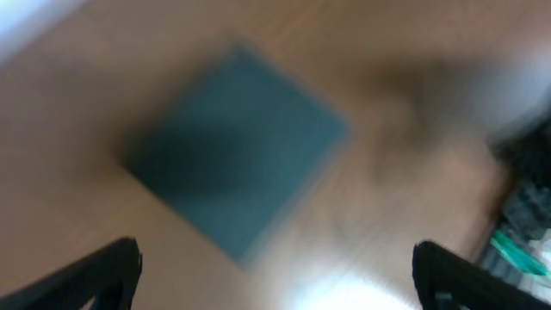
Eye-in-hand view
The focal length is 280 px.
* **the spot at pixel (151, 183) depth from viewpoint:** 29.0cm
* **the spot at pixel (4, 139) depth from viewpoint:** 36.8cm
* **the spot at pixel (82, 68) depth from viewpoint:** 40.2cm
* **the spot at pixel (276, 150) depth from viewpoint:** 31.1cm
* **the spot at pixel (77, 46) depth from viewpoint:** 40.9cm
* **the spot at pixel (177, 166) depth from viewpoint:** 29.7cm
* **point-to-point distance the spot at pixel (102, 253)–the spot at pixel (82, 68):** 42.9cm
